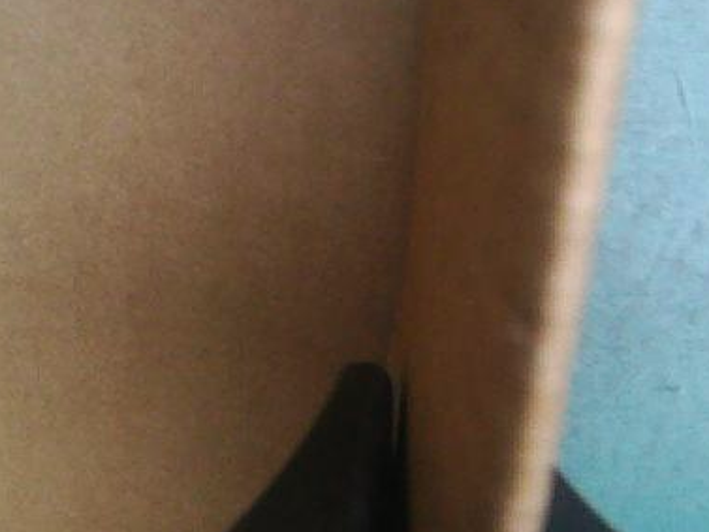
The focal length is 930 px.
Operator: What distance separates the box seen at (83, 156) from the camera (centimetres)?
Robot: 19.8 cm
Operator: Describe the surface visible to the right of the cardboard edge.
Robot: A scuffed blue-green surface.
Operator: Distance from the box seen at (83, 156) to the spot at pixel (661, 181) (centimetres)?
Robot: 12.6 cm
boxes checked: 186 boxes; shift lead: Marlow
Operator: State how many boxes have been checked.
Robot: 186 boxes have been checked.
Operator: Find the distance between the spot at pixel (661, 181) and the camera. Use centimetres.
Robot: 20.6 cm
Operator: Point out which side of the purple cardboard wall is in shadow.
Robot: The cardboard is brown, not purple.
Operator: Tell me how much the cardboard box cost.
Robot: Can't tell from the photo.
